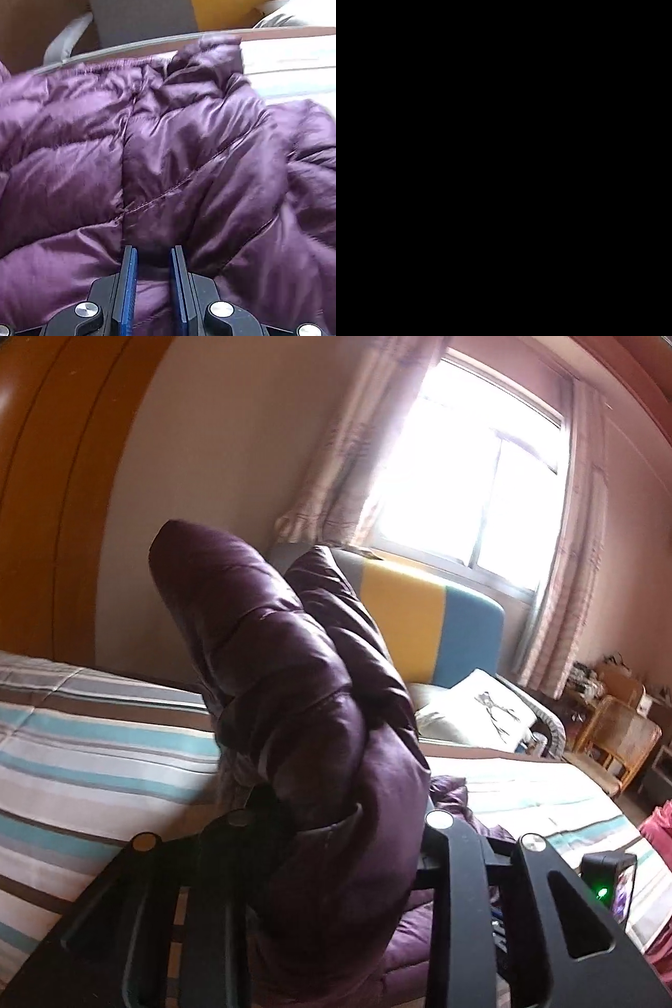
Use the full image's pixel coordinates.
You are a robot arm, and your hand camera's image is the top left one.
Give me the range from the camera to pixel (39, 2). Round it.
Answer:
115 cm.
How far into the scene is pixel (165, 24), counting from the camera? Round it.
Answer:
96 cm.
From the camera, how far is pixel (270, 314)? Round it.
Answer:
9 cm.
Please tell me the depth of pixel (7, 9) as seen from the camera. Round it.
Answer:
116 cm.
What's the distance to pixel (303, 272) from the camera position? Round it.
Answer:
10 cm.
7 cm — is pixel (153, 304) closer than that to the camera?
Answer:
No.
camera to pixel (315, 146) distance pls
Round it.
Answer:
13 cm.
